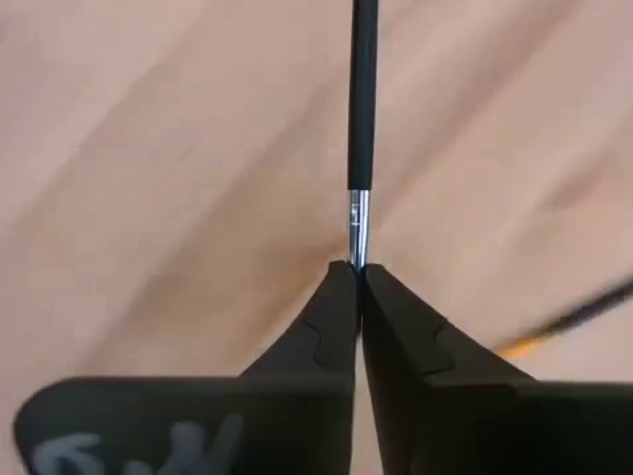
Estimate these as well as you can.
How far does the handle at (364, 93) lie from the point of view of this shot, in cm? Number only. 9.0
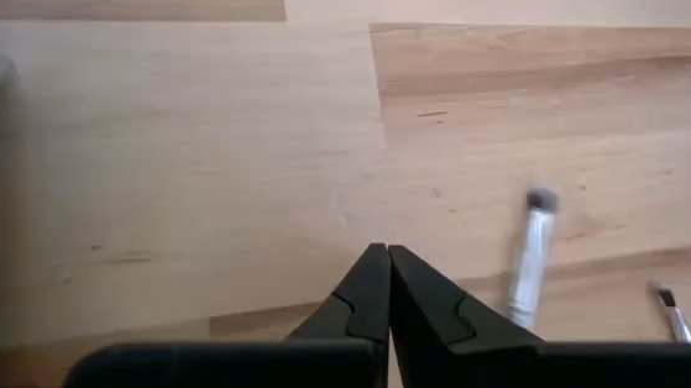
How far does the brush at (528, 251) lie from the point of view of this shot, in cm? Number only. 14.2
